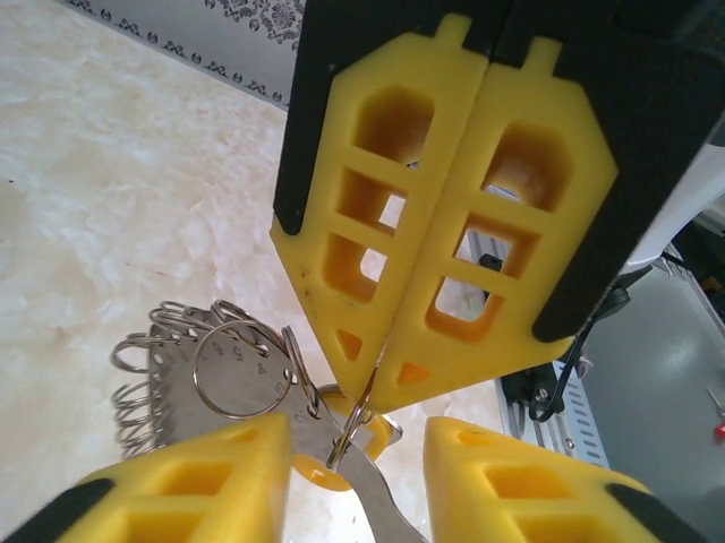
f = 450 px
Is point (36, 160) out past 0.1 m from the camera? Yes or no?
yes
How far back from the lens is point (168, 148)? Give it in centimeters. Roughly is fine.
43 cm
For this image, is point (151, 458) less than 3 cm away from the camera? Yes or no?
no
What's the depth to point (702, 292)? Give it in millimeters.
852 mm
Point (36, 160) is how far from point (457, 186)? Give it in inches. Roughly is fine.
16 in
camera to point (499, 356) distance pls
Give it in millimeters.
69 mm
